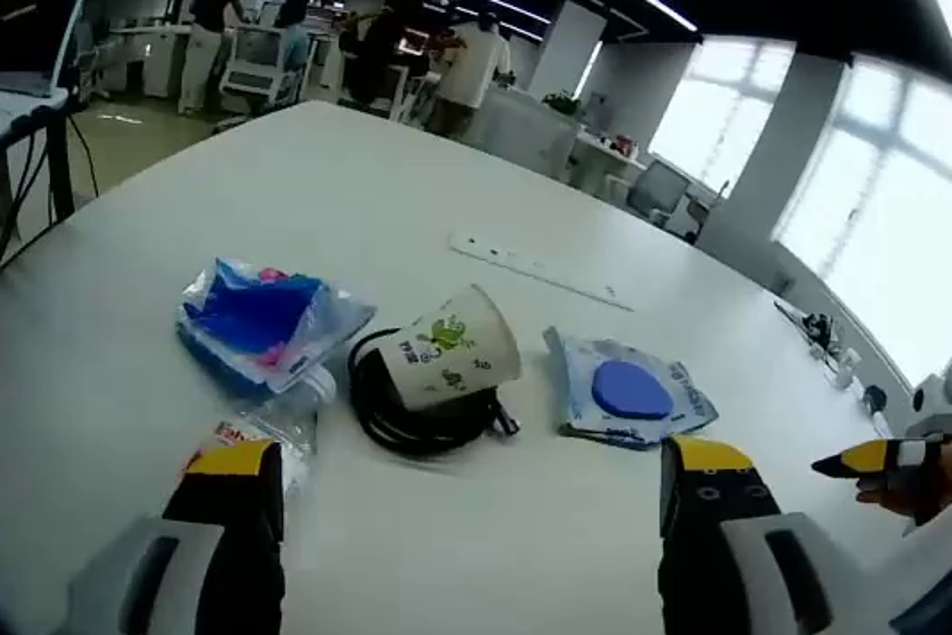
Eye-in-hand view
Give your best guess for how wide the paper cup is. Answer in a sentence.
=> I'd estimate 3.1 inches.
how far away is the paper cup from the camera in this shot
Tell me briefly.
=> Maybe 9.0 inches.
